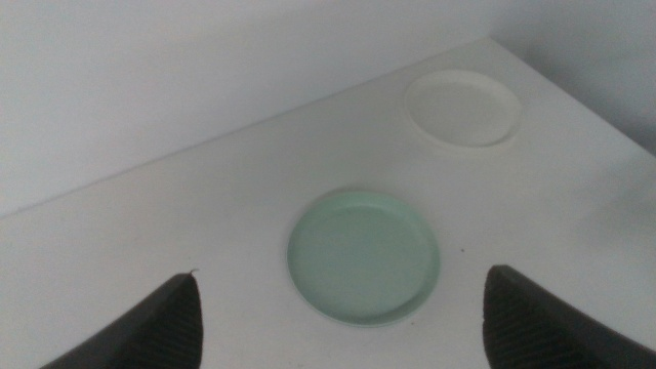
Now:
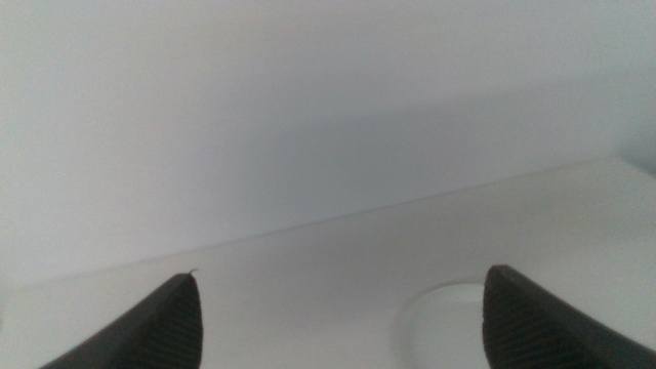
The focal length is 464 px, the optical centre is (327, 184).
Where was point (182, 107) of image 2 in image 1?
[22, 43]
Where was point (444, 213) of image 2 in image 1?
[331, 120]
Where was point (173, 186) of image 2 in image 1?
[34, 130]
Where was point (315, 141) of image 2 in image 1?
[187, 63]
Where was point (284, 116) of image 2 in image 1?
[146, 40]
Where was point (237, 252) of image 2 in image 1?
[124, 186]
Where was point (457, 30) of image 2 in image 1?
out of view
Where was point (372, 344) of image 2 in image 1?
[270, 260]
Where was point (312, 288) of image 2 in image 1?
[208, 214]
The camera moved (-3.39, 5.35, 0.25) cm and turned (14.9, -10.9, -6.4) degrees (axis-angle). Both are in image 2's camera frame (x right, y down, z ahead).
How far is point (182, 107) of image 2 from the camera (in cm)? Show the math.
Match in image 1: (22, 43)
Lens distortion: small
With the camera's turn undone = (22, 43) rotated by (-14.9, 10.9, 6.4) degrees = (155, 151)
Shift in y = 151 - 107 = 44 px
Pixels from centre = 151 - 184 = -33 px
Depth = (focal length * move down - pixels from centre * move ahead) / shift = (464 * 5.35 - (-33) * 0.25) / 44 = (2482.4 - (-8.25)) / 44 = 2490.65 / 44 = 56.6 cm
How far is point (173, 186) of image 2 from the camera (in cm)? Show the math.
Match in image 1: (34, 130)
Lens distortion: small
With the camera's turn undone = (34, 130) rotated by (-14.9, 10.9, 6.4) degrees = (147, 226)
Shift in y = 226 - 186 = 40 px
Pixels from centre = 226 - 184 = 42 px
Depth = (focal length * move down - pixels from centre * move ahead) / shift = (464 * 5.35 - 42 * 0.25) / 40 = (2482.4 - 10.5) / 40 = 2471.9 / 40 = 61.8 cm
